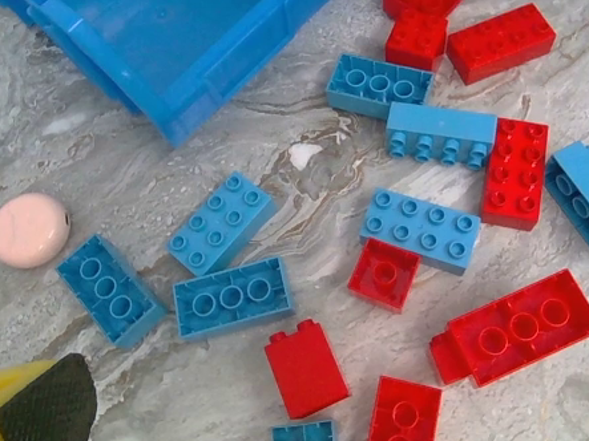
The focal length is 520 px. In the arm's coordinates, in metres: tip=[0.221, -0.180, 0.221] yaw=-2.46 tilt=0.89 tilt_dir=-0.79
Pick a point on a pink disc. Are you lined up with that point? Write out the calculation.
Pink disc: at (29, 230)
Spot straight below the gripper: (385, 420)
Error right in the image ≈ -0.218 m
Error up in the image ≈ 0.109 m
Image right, in the arm's axes = (cos(yaw), sin(yaw)) = (cos(-2.46), sin(-2.46)) = (-0.777, -0.630)
Image up, in the arm's axes = (-sin(yaw), cos(yaw)) = (0.630, -0.777)
Move = error right * image right + error up * image up = -0.218 * (-0.777, -0.630) + 0.109 * (0.630, -0.777) = (0.238, 0.053) m
New position = tip + move = (0.221, -0.180) + (0.238, 0.053) = (0.459, -0.127) m
Distance to move = sqrt(0.238^2 + 0.053^2) = 0.244 m
Lined up (within 0.02 m)? 0.244 >= 0.02, so no
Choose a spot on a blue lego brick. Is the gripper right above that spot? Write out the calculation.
Blue lego brick: at (97, 274)
Spot straight below the gripper: (385, 420)
Error right in the image ≈ -0.165 m
Error up in the image ≈ 0.079 m
Image right, in the arm's axes = (cos(yaw), sin(yaw)) = (cos(-2.46), sin(-2.46)) = (-0.777, -0.630)
Image up, in the arm's axes = (-sin(yaw), cos(yaw)) = (0.630, -0.777)
Move = error right * image right + error up * image up = -0.165 * (-0.777, -0.630) + 0.079 * (0.630, -0.777) = (0.178, 0.043) m
New position = tip + move = (0.221, -0.180) + (0.178, 0.043) = (0.399, -0.137) m
Distance to move = sqrt(0.178^2 + 0.043^2) = 0.183 m
Lined up (within 0.02 m)? 0.183 >= 0.02, so no
